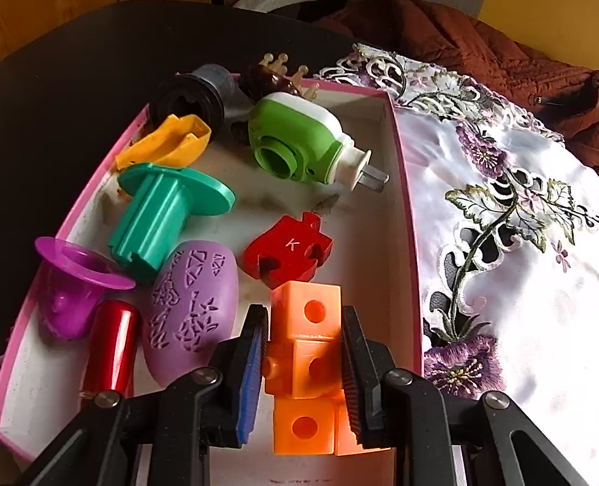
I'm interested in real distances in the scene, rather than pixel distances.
Question: How far from the spot at pixel (254, 395) is the spot at pixel (504, 45)?
Answer: Around 31.7 in

Question: How far from the spot at pixel (212, 224) is the spot at pixel (264, 249)?
Answer: Around 1.8 in

Question: How far from the spot at pixel (122, 138) is the spot at pixel (46, 268)?
Answer: Around 4.2 in

Question: What's the range from the camera to the spot at pixel (504, 45)?
Answer: Around 20.5 in

Question: Quick one: depth of the spot at pixel (122, 138)?
Answer: Around 7.6 in

Question: Tell me the distance from the viewpoint to the spot at pixel (46, 268).
Answer: Around 5.3 in

Question: Work out how far the spot at pixel (254, 395) is from the camera's viewpoint.
Answer: Around 3.4 in

